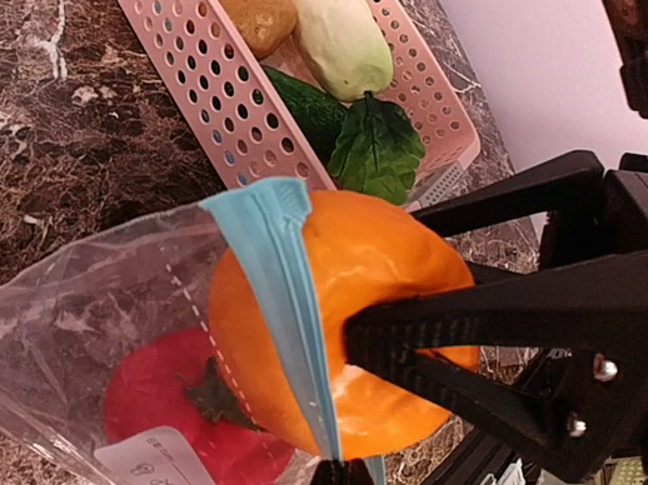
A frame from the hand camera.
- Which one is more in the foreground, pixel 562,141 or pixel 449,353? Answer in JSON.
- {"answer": "pixel 449,353"}
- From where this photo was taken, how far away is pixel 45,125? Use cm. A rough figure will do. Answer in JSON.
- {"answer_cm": 19}
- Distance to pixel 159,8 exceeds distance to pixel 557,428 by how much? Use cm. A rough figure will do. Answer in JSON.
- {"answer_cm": 13}
